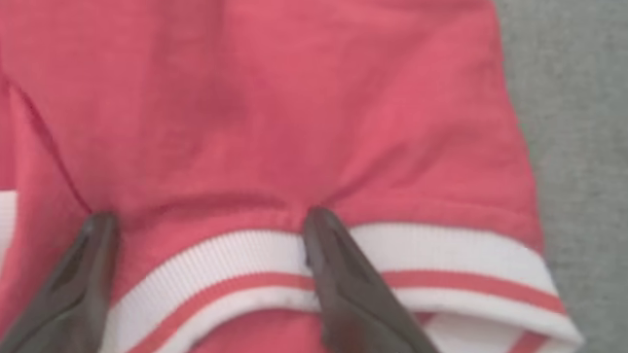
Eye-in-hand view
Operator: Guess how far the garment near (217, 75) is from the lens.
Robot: 4.2 inches
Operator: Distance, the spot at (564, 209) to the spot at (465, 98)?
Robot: 1.3 inches
